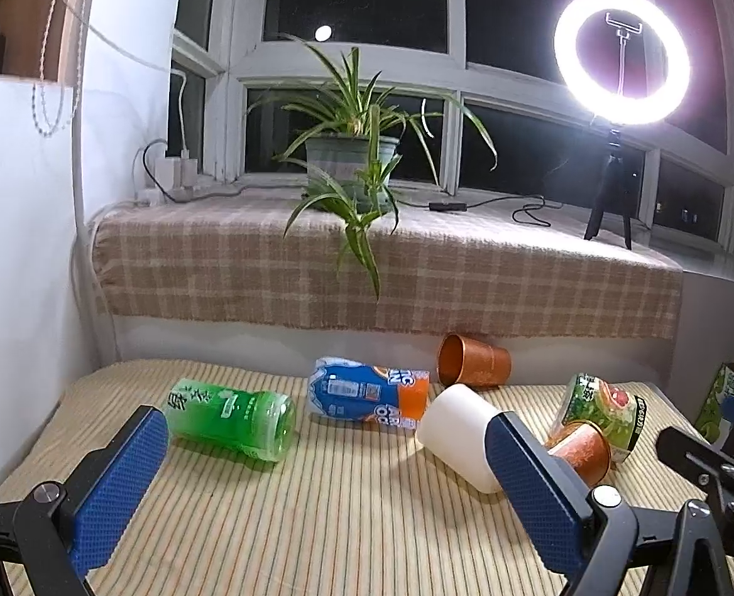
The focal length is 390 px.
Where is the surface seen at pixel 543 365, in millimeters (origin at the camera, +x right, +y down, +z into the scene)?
(269, 99, 538)

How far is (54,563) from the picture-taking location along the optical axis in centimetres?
3.8

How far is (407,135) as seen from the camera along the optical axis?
1157mm

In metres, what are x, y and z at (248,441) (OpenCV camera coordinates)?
(-0.101, 0.125, 0.309)

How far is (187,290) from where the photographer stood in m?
0.458

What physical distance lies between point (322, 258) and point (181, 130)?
2.202ft

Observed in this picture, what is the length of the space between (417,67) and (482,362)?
977 millimetres

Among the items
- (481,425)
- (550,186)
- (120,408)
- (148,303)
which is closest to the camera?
(481,425)

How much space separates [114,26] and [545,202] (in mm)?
1338

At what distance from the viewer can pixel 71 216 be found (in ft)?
1.317

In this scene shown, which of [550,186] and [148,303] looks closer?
[148,303]

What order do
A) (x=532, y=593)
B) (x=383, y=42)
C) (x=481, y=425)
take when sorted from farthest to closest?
(x=383, y=42) → (x=481, y=425) → (x=532, y=593)

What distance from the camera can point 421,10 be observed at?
98.7 centimetres

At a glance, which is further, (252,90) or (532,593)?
(252,90)

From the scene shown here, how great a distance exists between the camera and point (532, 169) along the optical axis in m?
1.217

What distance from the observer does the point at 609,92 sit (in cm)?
51.0

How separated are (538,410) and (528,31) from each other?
4.114 feet

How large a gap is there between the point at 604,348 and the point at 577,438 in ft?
1.001

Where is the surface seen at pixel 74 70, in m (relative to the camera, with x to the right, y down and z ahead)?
(-0.372, -0.307, 0.332)

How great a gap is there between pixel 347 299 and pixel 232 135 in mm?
865

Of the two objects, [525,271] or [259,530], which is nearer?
[259,530]

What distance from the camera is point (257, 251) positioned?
449mm

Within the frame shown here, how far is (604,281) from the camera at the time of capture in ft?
1.628
